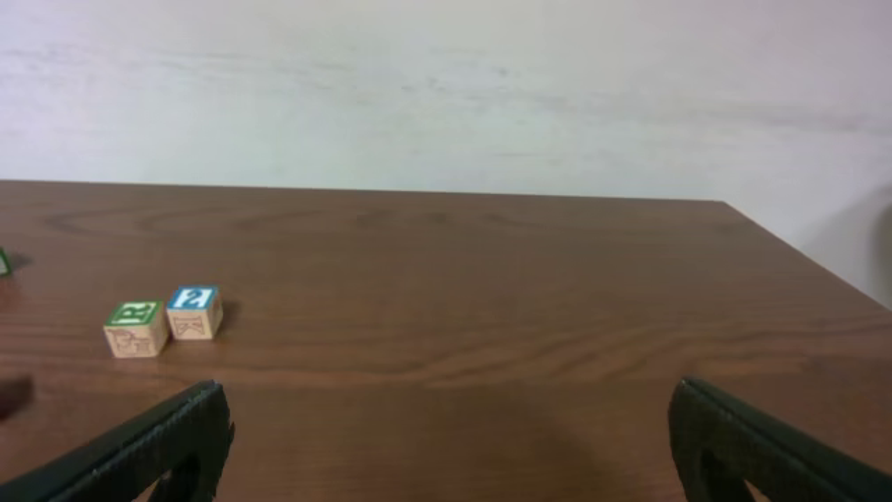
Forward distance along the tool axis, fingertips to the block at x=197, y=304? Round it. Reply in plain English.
The approach depth from the fingertips to the block at x=197, y=304 is about 0.22 metres.
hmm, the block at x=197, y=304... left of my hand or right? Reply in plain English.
To grasp the block at x=197, y=304, the jaws have to slide left.
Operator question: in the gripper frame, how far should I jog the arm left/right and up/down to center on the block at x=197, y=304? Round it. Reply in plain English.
To line the gripper up with the block at x=197, y=304 in its own frame, it should move 0.19 metres to the left and 0.11 metres down.
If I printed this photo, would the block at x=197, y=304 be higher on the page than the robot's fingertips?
Yes.
